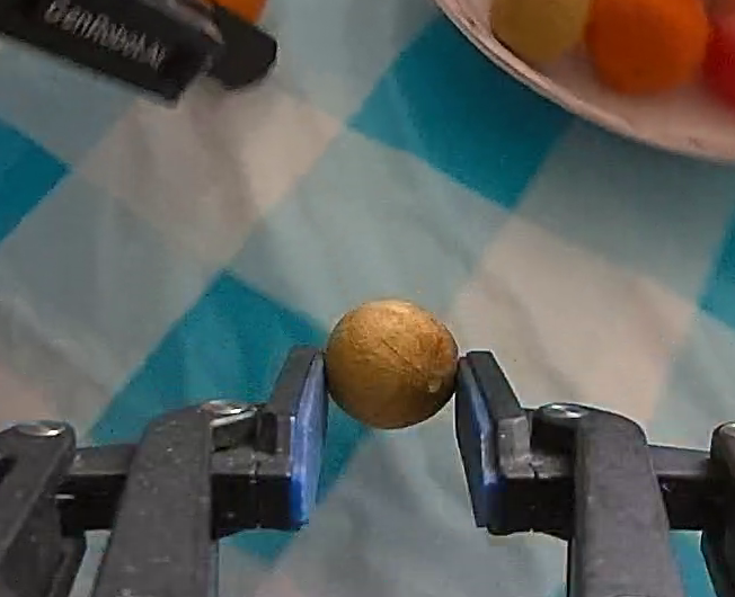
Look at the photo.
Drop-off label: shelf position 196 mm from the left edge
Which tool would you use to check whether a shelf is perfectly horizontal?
A spirit level

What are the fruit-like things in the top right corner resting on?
They are resting on a pale plate or shallow dish.

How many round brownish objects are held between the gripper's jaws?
One

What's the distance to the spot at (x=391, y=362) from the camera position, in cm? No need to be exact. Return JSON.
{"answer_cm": 13}

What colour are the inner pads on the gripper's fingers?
Blue

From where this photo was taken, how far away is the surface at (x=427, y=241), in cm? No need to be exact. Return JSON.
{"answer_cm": 21}

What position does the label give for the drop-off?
196 mm from the left edge

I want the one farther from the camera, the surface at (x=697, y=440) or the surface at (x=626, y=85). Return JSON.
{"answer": "surface at (x=626, y=85)"}

